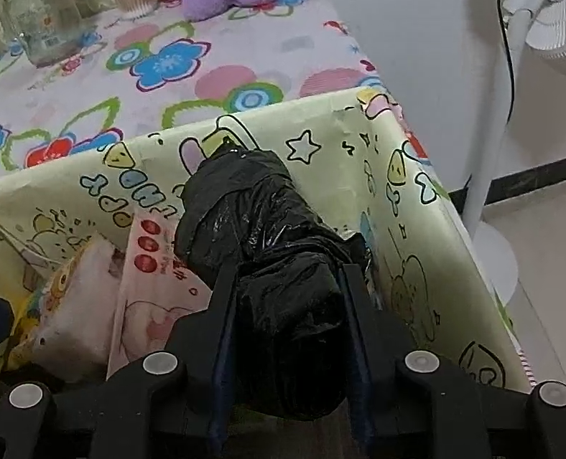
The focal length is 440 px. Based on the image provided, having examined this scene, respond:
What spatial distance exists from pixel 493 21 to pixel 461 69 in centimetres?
11.4

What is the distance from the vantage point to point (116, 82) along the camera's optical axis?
0.403 meters

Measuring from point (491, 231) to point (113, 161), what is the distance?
0.984m

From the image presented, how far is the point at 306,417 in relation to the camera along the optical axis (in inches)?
4.36

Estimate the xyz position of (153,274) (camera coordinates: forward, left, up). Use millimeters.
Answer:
(156, 47, -17)

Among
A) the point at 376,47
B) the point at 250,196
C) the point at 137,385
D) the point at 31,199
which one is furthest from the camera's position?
the point at 376,47

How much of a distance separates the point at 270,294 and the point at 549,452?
0.071 meters

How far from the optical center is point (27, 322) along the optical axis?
0.537 feet

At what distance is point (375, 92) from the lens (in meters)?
0.159

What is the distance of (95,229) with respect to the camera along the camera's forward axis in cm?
18.5

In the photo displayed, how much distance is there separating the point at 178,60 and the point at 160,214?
10.88 inches

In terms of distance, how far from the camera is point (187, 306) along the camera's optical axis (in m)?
0.154

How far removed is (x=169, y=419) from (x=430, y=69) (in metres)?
0.791

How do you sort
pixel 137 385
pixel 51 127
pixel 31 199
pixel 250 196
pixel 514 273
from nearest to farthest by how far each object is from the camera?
pixel 137 385, pixel 250 196, pixel 31 199, pixel 51 127, pixel 514 273

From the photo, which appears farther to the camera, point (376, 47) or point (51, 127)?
point (376, 47)

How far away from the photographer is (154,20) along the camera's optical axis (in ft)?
1.612

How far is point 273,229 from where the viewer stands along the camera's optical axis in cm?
13.1

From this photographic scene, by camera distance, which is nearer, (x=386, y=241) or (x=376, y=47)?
(x=386, y=241)

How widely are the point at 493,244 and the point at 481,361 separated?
0.954m

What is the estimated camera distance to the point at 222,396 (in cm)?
8.0

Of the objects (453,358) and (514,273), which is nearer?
(453,358)

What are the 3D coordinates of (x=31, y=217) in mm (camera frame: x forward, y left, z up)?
(178, 114, 2)

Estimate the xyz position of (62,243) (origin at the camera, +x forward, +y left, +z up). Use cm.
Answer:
(19.1, 10.4, -0.9)
